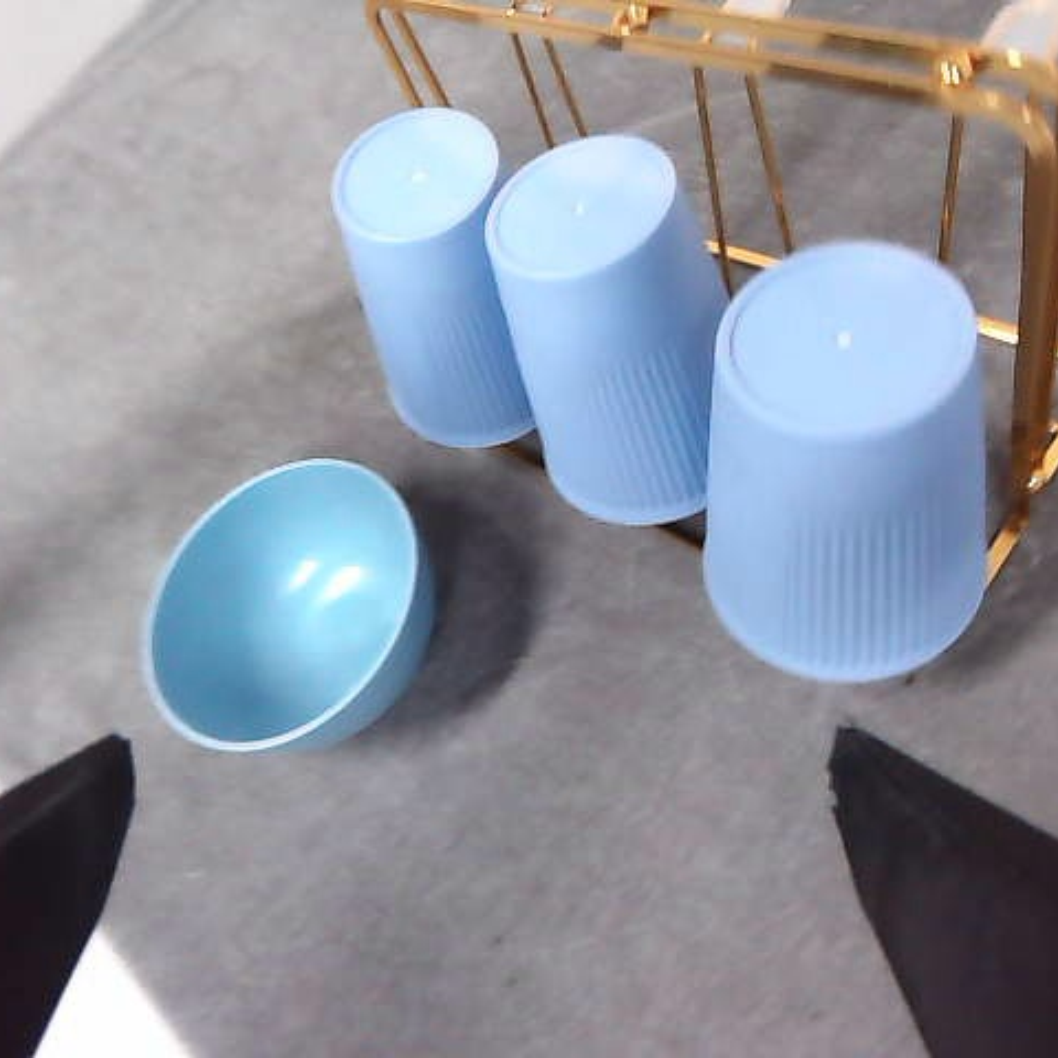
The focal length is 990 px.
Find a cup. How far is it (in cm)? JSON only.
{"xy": [417, 177], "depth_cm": 31.9}
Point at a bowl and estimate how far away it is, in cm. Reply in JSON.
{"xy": [292, 616], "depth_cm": 42.5}
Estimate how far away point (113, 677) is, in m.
0.47
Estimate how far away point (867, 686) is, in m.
0.33
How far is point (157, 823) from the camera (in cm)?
41.8
